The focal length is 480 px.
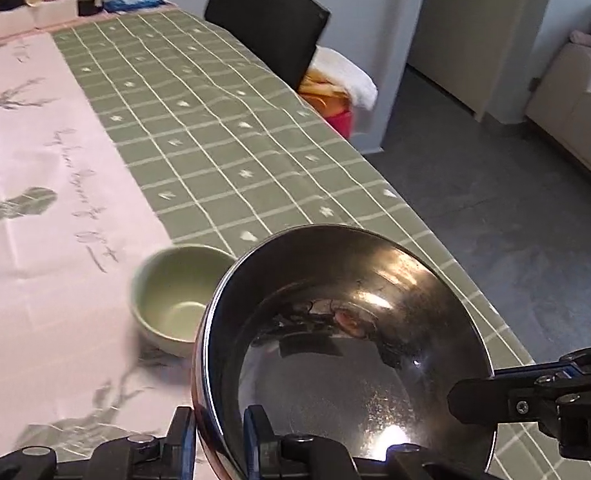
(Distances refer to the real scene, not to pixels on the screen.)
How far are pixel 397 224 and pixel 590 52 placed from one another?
7.825 ft

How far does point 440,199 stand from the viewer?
6.289 ft

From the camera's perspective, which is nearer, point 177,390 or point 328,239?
point 328,239

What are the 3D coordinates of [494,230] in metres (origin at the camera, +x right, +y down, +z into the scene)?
(0.814, -0.059, 1.854)

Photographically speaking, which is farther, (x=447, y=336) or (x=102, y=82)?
(x=102, y=82)

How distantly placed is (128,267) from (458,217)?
1.646m

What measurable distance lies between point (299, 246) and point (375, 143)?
1.791m

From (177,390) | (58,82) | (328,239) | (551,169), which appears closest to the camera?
(328,239)

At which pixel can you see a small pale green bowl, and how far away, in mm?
(179, 299), 401 mm

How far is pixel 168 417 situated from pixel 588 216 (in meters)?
2.420

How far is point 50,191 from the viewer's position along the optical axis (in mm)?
493

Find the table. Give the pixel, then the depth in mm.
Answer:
[224,131], 626 mm

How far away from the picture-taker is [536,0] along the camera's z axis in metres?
1.995

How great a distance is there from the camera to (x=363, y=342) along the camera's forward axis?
0.640ft

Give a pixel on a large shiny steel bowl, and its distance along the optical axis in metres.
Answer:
(353, 338), 0.195 metres

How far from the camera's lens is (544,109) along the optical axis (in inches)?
93.53

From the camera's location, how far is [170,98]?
0.676 meters

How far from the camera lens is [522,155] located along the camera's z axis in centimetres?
238.6

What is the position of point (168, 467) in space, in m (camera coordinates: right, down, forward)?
(-0.028, 0.051, 0.096)

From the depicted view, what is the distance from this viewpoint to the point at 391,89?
172.5cm
